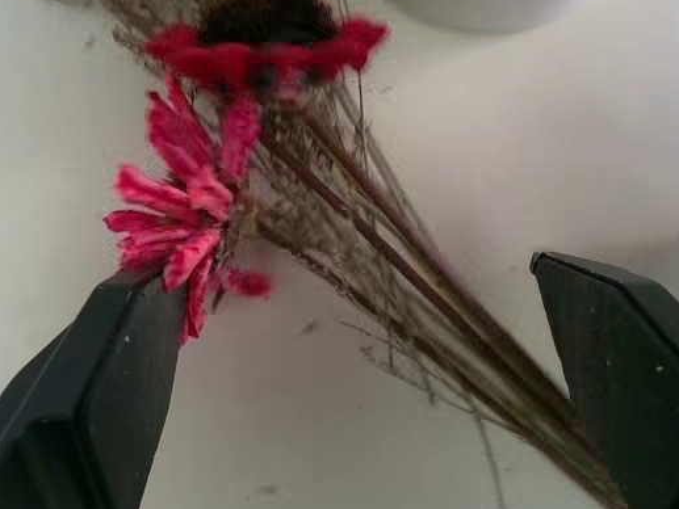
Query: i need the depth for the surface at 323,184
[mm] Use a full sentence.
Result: Along the camera's viewing axis, the surface at 323,184 is 126 millimeters out.
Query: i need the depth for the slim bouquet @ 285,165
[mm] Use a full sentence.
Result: Along the camera's viewing axis, the slim bouquet @ 285,165 is 119 millimeters out.
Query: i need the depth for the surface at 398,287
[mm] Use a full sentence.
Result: Along the camera's viewing axis, the surface at 398,287 is 128 millimeters out.
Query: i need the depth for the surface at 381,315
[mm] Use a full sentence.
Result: Along the camera's viewing axis, the surface at 381,315 is 127 millimeters out.
